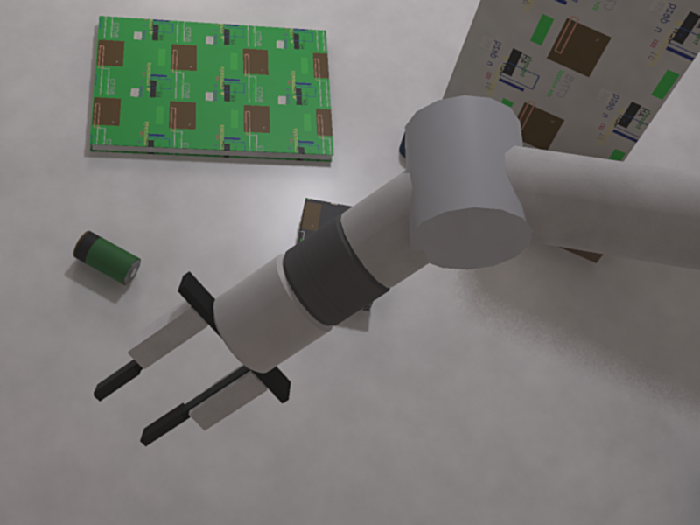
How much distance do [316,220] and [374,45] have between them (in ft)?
0.790

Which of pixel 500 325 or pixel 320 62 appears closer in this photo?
pixel 500 325

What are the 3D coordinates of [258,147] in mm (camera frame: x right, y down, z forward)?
(-84, -106, 938)

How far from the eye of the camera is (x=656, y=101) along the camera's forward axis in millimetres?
871

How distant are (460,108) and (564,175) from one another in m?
0.069

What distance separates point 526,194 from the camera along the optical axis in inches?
21.55

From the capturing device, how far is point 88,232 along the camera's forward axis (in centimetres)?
85.4

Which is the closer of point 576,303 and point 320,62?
point 576,303

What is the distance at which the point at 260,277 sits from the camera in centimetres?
60.1

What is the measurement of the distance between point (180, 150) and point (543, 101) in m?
0.333

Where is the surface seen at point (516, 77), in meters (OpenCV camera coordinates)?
(0.150, -0.166, 0.917)

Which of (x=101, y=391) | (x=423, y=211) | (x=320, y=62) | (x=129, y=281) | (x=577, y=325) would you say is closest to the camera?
(x=423, y=211)

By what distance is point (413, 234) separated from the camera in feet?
1.827

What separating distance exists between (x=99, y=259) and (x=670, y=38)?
497 millimetres

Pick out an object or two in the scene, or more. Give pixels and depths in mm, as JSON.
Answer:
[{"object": "battery", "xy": [107, 257], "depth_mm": 844}]

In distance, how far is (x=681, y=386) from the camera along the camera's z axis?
0.902 metres

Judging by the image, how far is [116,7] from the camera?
1006mm

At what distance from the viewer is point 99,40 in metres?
0.967
